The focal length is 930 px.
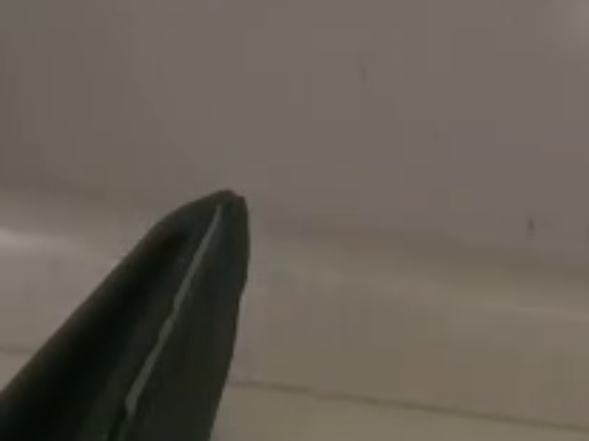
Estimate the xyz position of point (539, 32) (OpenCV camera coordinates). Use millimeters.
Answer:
(71, -55, 266)

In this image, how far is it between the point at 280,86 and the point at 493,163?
65 millimetres

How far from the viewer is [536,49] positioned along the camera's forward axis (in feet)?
0.874

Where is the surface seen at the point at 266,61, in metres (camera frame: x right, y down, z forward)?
(-0.006, -0.045, 0.277)

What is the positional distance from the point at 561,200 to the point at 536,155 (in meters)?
0.016

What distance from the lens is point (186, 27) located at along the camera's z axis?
280 millimetres

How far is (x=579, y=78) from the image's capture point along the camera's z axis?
265 millimetres

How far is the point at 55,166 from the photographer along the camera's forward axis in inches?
11.36

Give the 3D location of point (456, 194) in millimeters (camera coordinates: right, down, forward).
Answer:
(48, -8, 274)

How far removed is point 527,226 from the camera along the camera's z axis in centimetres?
27.2

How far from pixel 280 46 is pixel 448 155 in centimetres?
5.6

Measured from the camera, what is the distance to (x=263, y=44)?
0.908 feet

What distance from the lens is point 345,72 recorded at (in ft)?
0.904

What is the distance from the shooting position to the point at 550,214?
0.888 ft

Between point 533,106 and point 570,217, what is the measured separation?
0.035 m

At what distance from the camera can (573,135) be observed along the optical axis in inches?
10.52
